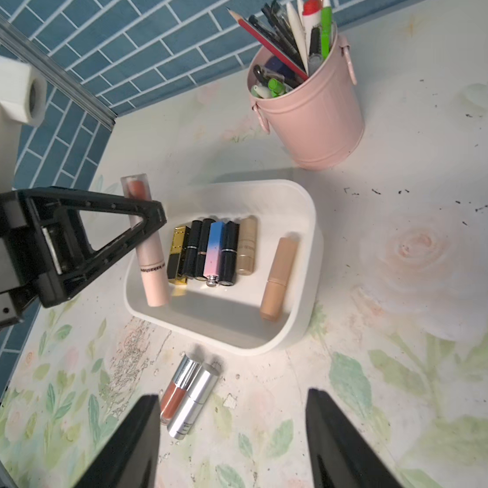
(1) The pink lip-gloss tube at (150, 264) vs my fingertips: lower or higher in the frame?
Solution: In the frame, the pink lip-gloss tube at (150, 264) appears higher than the fingertips.
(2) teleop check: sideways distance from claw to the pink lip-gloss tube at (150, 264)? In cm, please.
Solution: The left-right offset of the pink lip-gloss tube at (150, 264) with respect to the end effector is 5.8 cm left.
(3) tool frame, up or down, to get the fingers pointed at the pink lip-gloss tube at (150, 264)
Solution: To aim directly at the pink lip-gloss tube at (150, 264), the end effector must shift, in its own frame, down.
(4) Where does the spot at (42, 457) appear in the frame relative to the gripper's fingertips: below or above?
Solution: In the frame, the spot at (42, 457) is below the gripper's fingertips.
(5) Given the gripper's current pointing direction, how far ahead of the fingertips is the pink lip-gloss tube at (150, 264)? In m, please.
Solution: The forward distance from the fingertips along the approach axis to the pink lip-gloss tube at (150, 264) is 0.126 m.
